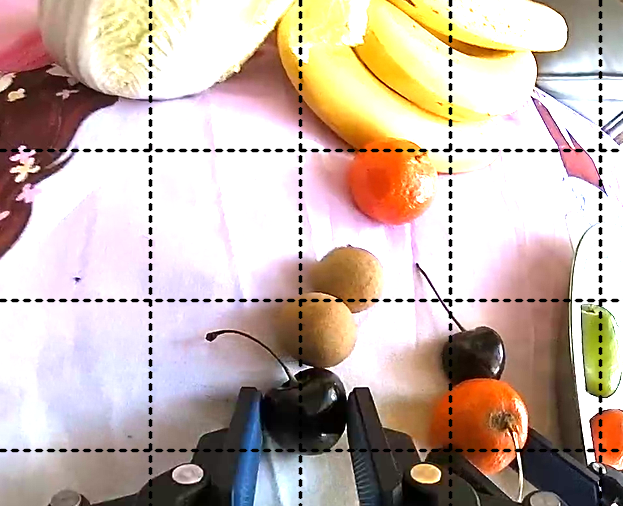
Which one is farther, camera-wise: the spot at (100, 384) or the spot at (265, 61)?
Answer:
the spot at (265, 61)
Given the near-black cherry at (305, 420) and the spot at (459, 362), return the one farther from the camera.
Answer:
the spot at (459, 362)
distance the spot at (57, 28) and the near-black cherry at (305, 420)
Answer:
about 175mm
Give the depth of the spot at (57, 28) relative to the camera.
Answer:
about 120mm
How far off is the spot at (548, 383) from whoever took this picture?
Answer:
about 172mm
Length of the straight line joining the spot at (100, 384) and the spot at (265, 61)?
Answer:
about 185mm
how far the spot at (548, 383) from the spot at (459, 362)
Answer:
about 70mm
